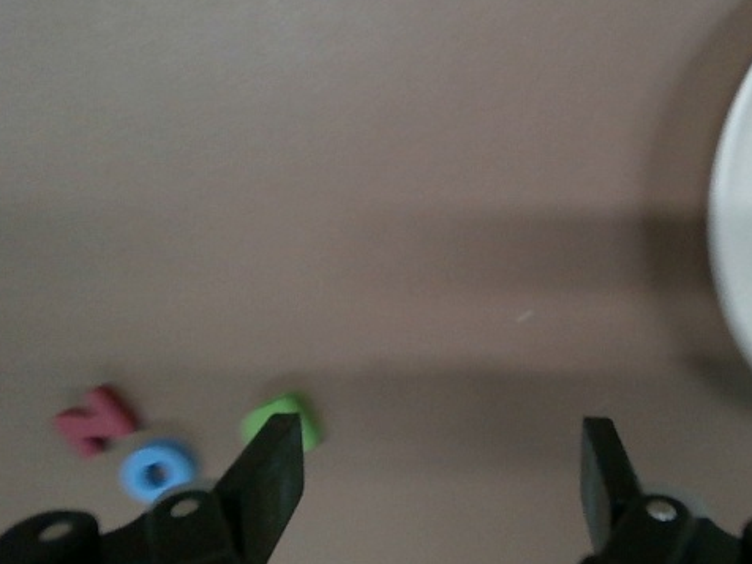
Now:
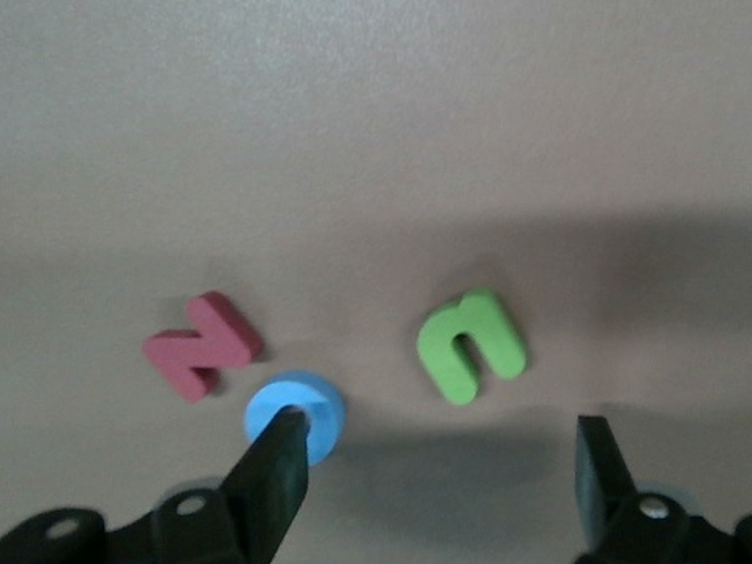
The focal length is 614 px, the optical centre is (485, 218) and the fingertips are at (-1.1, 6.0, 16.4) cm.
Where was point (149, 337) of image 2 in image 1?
[55, 415]
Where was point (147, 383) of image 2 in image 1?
[52, 444]
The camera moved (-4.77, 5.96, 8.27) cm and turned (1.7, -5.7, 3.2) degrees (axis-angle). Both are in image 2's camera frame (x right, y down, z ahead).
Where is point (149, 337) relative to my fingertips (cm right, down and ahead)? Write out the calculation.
In image 1: (55, 415)
Lens distortion: small
With the camera's turn undone = (55, 415) rotated by (-1.7, 5.7, -3.2) degrees = (148, 444)
Shift in y = 444 − 337 = 107 px
Pixels from centre = 444 − 218 = 226 px
Depth = (focal length × move down − pixels from centre × move ahead) / shift = (614 × 5.96 − 226 × 8.27) / 107 = (3659.44 − 1869.02) / 107 = 1790.42 / 107 = 16.7 cm
Right of the camera ≈ -9.3 cm
Down from the camera ≈ 3.3 cm
From the fingertips = (right, down, depth) − fingertips = (-9.3, 3.3, 16.7) − (-1.1, 6.0, 16.4) = (-8.2, -2.7, 0.3) cm
If I closed now, would that point be between the fingertips? no
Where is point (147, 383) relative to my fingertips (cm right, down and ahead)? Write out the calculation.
In image 1: (52, 444)
Lens distortion: small
With the camera's turn undone = (52, 444) rotated by (-1.7, 5.7, -3.2) degrees = (146, 472)
Shift in y = 472 − 383 = 89 px
Pixels from centre = 472 − 218 = 254 px
Depth = (focal length × move down − pixels from centre × move ahead) / shift = (614 × 5.96 − 254 × 8.27) / 89 = (3659.44 − 2100.58) / 89 = 1558.86 / 89 = 17.5 cm
Right of the camera ≈ -9.8 cm
Down from the camera ≈ 4.7 cm
From the fingertips = (right, down, depth) − fingertips = (-9.8, 4.7, 17.5) − (-1.1, 6.0, 16.4) = (-8.7, -1.3, 1.1) cm
If I closed now, would that point be between the fingertips? no
